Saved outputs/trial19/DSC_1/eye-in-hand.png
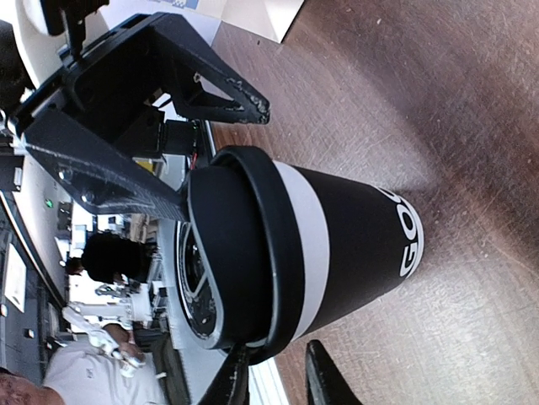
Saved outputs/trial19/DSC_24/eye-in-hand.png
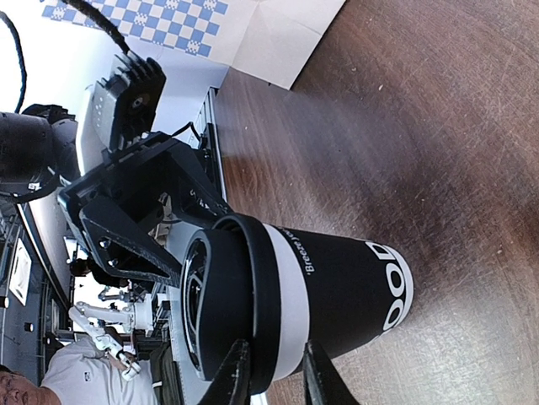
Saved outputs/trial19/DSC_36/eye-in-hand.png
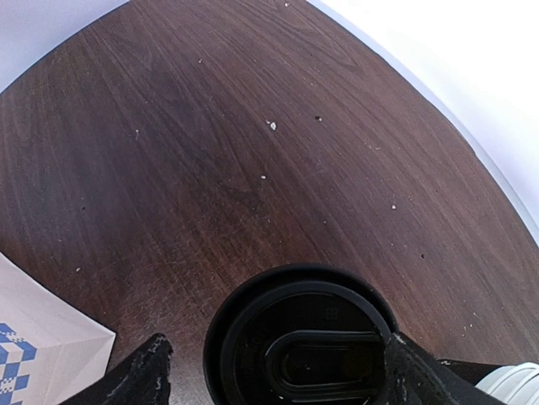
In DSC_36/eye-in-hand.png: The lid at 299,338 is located 1.6 centimeters from the end effector's fingertips.
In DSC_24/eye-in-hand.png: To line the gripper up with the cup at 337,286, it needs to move 2.5 centimeters right.
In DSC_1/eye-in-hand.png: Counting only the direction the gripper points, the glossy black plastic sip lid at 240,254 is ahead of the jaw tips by 0.9 centimeters.
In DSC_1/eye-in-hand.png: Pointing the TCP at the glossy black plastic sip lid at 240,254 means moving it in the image up.
